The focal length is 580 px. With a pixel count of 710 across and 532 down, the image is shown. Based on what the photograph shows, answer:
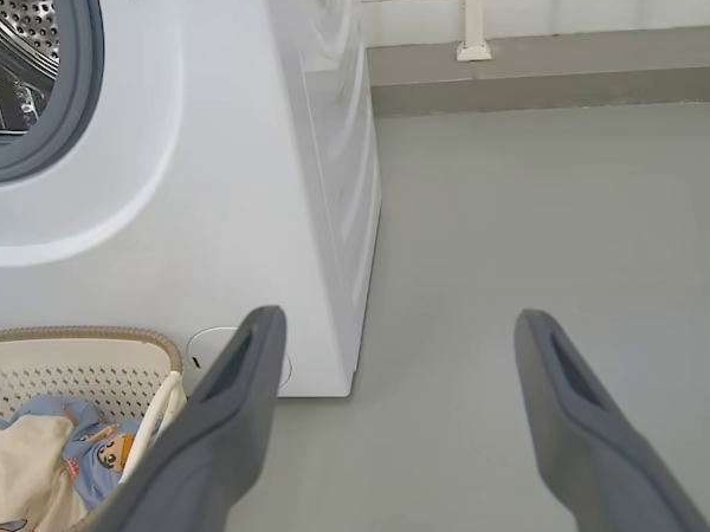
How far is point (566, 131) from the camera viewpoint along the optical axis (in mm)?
1045

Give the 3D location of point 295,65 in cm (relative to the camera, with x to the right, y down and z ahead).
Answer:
(-4.3, -14.8, 42.4)

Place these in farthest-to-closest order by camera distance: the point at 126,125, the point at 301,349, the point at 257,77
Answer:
the point at 301,349 > the point at 126,125 > the point at 257,77

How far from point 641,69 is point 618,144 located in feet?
0.633

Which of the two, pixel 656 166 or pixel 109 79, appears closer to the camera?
pixel 109 79

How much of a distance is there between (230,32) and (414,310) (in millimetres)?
441

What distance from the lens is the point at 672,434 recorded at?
54.4cm

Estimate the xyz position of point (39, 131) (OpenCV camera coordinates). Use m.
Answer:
(-0.250, -0.107, 0.466)

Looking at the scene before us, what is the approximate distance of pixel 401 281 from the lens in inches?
30.58

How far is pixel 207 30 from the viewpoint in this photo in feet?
1.246

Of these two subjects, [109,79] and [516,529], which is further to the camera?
[516,529]

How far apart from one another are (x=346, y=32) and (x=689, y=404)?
524 mm

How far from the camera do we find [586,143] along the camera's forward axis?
1.000 meters

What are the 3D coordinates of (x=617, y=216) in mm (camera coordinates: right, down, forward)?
(383, -71, 827)

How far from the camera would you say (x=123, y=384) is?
0.604 meters

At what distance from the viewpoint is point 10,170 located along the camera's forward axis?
1.623 feet

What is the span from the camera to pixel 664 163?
0.915m

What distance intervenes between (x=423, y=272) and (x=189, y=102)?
44.6cm

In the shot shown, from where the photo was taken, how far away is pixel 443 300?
740 millimetres

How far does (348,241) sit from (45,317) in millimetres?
309

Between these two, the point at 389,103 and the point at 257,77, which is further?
the point at 389,103

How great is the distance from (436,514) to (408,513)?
24 millimetres

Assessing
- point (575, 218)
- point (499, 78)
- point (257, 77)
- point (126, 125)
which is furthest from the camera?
point (499, 78)
